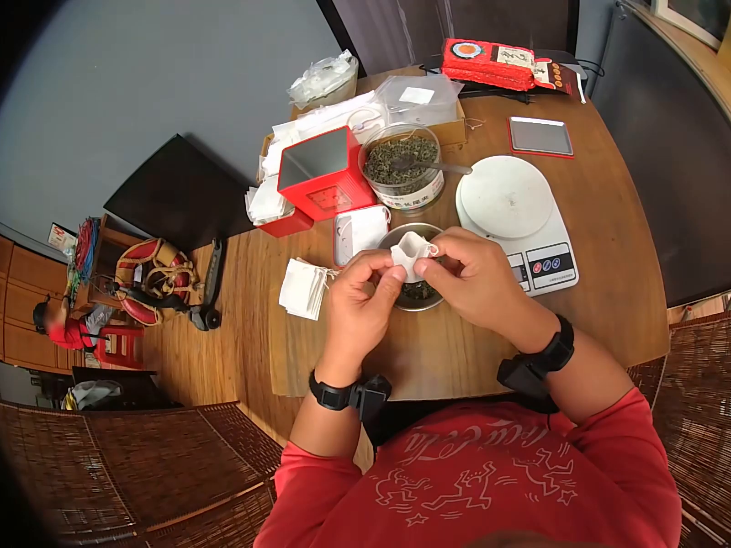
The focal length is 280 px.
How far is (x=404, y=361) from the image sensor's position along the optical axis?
0.390m

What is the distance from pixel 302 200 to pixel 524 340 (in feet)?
1.187

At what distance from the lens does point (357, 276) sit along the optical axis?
0.292 meters

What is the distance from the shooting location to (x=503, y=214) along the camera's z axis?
35.1 cm

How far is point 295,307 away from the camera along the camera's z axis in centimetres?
44.6

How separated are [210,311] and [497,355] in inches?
57.69

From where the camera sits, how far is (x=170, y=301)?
1.248 m

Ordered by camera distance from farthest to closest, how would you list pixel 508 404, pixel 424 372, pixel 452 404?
pixel 452 404
pixel 508 404
pixel 424 372

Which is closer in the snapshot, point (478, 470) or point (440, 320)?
point (478, 470)

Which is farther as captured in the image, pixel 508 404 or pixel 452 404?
pixel 452 404

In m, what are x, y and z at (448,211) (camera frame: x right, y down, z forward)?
(0.127, -0.097, 0.414)

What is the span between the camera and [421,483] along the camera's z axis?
271 millimetres

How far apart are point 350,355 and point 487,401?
12.21 inches

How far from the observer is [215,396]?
53.86 inches

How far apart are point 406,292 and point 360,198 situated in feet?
0.547

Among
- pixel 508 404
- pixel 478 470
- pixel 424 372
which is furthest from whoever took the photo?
pixel 508 404

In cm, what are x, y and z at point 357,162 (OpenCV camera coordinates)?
(-1.4, -16.3, 38.8)

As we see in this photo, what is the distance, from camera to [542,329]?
242 mm

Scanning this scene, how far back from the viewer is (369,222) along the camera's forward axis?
456 mm

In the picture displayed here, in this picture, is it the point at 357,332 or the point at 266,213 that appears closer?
the point at 357,332

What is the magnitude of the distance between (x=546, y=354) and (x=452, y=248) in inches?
6.10

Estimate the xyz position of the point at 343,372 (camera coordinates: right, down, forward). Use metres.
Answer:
(-0.027, 0.111, 0.305)

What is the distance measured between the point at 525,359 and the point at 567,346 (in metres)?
0.050
